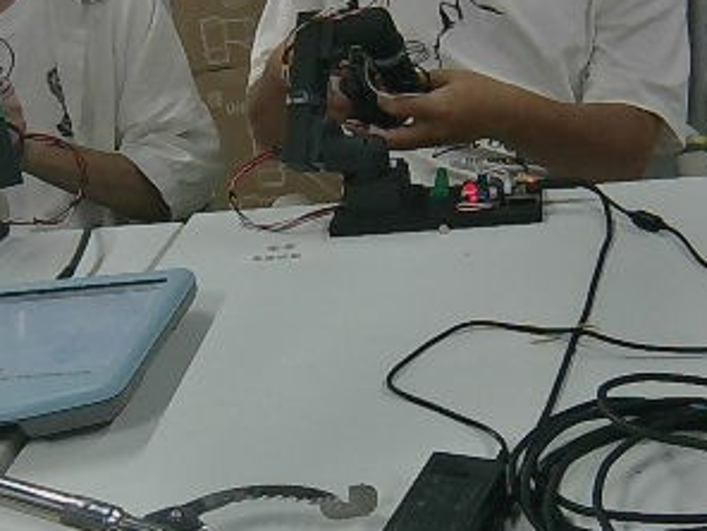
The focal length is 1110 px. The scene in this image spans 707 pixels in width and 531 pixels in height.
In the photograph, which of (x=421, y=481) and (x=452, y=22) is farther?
(x=452, y=22)

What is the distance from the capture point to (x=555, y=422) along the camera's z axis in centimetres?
68.0

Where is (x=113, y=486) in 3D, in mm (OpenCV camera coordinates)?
(-155, 142, 707)

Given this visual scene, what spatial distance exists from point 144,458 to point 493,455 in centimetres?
23.1

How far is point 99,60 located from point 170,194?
20.1 centimetres

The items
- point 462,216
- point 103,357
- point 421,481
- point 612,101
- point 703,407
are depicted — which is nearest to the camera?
point 421,481

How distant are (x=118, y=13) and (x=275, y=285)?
0.668 m

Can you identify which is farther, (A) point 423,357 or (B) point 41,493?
(A) point 423,357

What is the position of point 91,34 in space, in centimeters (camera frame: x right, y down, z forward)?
(-33.8, -29.7, 146.1)

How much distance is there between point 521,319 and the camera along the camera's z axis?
0.843m

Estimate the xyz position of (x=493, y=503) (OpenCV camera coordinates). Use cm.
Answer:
(7.7, 13.0, 60.3)

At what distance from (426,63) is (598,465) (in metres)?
0.850

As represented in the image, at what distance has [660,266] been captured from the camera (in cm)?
89.3

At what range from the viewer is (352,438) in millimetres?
722

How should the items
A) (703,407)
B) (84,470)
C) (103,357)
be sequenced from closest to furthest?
(703,407) → (84,470) → (103,357)

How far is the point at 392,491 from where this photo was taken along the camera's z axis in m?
0.663

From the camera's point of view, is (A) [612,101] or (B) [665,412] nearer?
(B) [665,412]

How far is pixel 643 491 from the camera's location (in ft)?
2.043

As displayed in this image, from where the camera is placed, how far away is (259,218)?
1.113m

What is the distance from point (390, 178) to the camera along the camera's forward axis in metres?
1.047

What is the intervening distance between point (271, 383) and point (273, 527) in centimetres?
17.2

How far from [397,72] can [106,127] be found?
47.6 cm

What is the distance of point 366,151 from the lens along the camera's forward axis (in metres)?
1.042
